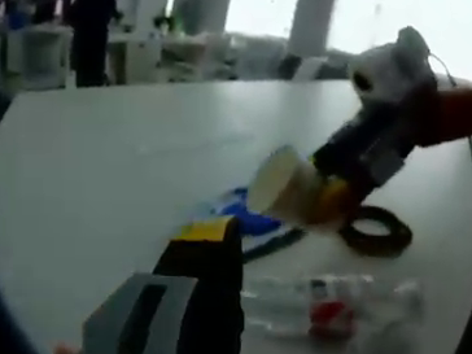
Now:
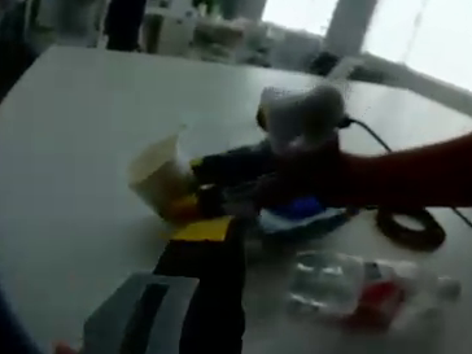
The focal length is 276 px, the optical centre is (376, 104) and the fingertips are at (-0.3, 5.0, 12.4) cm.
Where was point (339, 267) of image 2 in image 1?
[290, 286]
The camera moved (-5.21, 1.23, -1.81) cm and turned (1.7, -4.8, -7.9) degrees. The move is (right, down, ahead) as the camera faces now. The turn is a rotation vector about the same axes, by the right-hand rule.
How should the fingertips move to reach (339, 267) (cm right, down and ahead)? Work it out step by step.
In image 1: (290, 286)
Lens distortion: too large to triangulate
Depth by eye ≈ 22.0 cm
Right of the camera ≈ -3.4 cm
Down from the camera ≈ 15.0 cm
Offset = (right, down, depth) − fingertips = (-3.4, 15.0, 22.0) − (-0.3, 5.0, 12.4) = (-3.1, 10.0, 9.6) cm
If I closed now, would that point be between the fingertips? no
